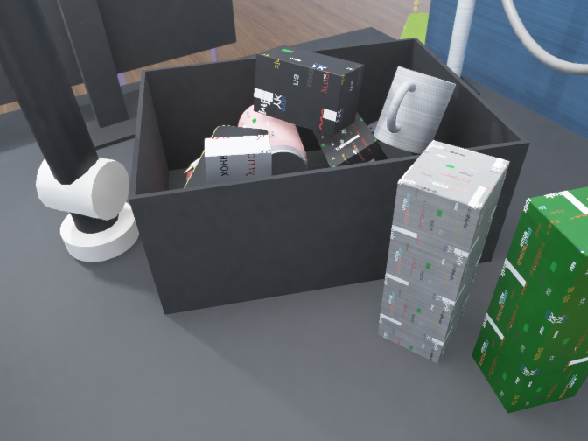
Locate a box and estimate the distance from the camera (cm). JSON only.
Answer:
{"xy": [437, 245], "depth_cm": 41.9}

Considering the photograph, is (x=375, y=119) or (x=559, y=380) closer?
(x=559, y=380)

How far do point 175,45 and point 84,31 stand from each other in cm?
17.1

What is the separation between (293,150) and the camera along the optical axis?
24.42 inches

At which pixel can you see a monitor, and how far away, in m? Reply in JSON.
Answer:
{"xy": [84, 39], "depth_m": 0.788}

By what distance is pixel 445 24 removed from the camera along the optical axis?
127.8cm

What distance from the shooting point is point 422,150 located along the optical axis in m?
0.583

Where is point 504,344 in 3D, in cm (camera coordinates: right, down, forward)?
(18.8, 11.1, 45.0)

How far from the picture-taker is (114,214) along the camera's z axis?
61.3 centimetres

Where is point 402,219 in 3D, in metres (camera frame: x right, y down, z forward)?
(0.092, -0.001, 0.425)

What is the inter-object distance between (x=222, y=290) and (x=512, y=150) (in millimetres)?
341

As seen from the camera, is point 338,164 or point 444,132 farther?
point 444,132

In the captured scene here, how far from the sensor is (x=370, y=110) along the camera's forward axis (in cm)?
78.8

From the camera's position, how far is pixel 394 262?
18.13 inches

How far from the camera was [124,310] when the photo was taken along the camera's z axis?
0.572 meters

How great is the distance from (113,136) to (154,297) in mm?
396

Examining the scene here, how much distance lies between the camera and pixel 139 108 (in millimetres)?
592

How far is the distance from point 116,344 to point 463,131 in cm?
48.5

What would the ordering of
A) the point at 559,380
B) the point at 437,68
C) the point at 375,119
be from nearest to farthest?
the point at 559,380
the point at 437,68
the point at 375,119
